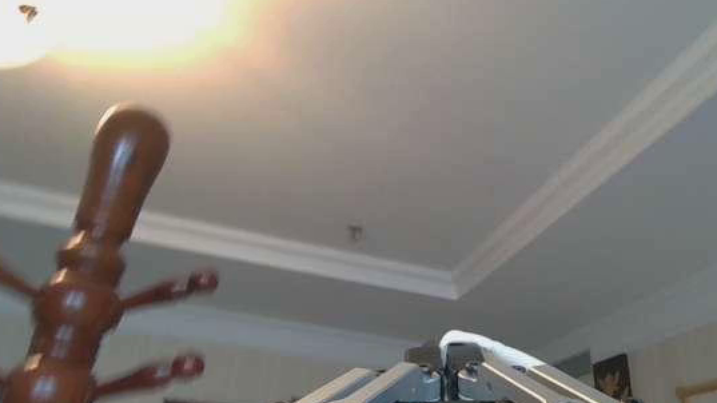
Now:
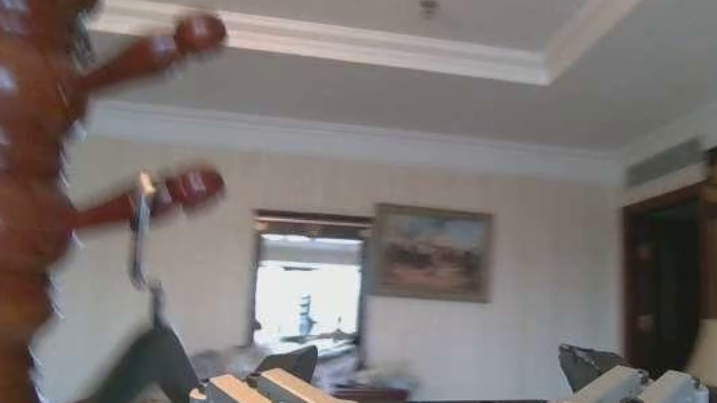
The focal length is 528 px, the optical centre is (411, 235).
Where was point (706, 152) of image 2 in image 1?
[595, 365]
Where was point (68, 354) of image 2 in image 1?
out of view
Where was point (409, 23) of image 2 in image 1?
[337, 240]
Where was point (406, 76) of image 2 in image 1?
[331, 283]
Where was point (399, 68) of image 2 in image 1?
[325, 276]
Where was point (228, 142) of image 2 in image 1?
[150, 328]
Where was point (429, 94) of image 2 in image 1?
[351, 298]
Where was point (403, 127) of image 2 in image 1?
[325, 324]
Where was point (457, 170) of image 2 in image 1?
[373, 367]
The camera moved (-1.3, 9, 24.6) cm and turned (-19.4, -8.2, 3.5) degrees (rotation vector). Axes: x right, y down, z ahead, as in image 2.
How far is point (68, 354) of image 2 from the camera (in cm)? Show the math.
Same point in image 1: out of view, so can't triangulate
Depth ≈ 302.7 cm
